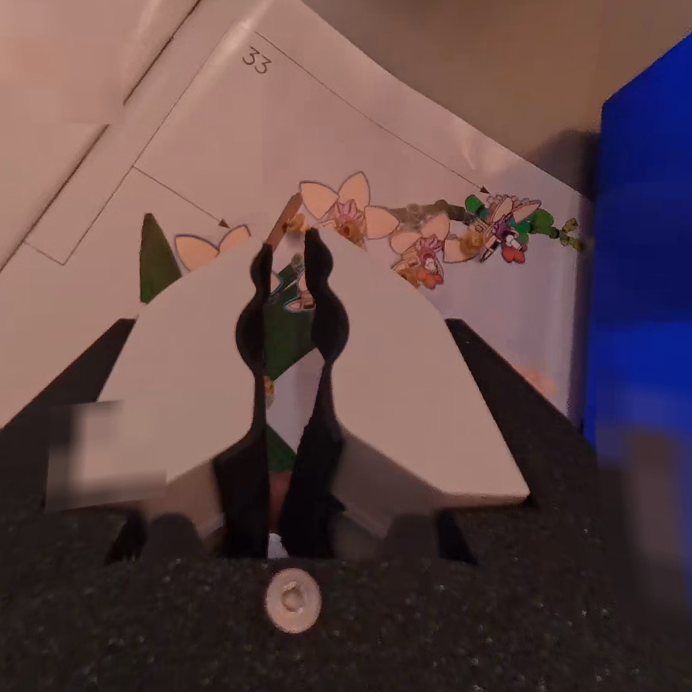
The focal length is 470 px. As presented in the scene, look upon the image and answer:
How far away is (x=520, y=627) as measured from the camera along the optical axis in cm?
5.5

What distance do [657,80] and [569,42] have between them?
0.172 feet

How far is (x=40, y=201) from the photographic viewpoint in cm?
13.5

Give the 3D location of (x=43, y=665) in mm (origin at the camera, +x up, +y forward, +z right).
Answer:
(-30, 47, -29)

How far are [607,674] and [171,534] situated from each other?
4.7 centimetres

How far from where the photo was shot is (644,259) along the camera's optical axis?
0.493ft

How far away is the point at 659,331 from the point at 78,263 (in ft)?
0.57

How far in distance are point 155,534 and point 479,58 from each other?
0.20 meters

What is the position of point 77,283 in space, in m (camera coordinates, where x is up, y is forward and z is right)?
(0.021, 0.138, -0.086)

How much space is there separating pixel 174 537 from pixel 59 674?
0.054ft

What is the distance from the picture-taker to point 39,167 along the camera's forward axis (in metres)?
0.13

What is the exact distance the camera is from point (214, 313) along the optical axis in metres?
0.09

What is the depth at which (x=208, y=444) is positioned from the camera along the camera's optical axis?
71 mm

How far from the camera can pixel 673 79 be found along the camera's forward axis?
5.68 inches

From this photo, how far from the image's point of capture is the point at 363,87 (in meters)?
0.16

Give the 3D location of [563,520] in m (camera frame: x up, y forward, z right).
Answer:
(-0.021, 0.068, 0.027)

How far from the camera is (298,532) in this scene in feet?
0.50
